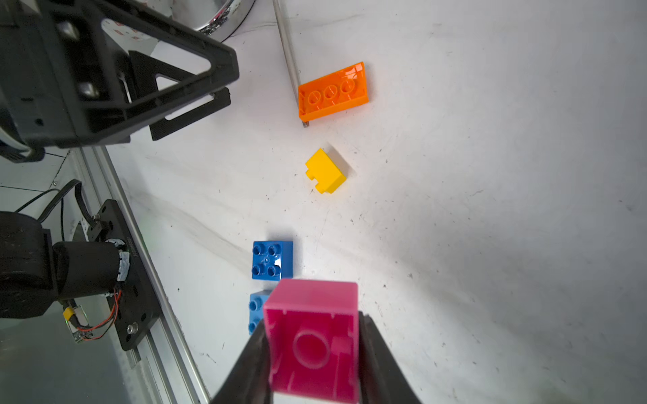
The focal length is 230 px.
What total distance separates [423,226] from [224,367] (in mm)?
219

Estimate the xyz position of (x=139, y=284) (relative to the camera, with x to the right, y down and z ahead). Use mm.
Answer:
(-210, 92, 272)

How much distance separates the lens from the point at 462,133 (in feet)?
0.547

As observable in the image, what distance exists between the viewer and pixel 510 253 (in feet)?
0.475

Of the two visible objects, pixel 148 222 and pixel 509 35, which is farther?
pixel 148 222

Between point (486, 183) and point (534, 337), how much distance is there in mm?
91

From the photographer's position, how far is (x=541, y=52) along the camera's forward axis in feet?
0.508

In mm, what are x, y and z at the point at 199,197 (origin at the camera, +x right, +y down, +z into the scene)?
(-138, -5, 270)

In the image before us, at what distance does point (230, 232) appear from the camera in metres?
0.242

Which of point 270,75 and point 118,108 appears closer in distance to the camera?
point 118,108

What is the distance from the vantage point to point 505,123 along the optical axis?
15.7cm

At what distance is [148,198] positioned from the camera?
312 millimetres

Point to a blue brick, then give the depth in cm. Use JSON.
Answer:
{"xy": [272, 260], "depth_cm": 19.5}

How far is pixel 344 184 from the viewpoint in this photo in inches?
7.81

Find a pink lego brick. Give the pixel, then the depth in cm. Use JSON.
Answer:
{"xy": [311, 335], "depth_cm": 8.2}

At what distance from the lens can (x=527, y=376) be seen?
133 mm

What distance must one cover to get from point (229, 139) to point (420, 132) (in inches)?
7.97

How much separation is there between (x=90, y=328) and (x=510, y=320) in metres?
0.412

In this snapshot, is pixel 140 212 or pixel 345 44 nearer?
pixel 345 44
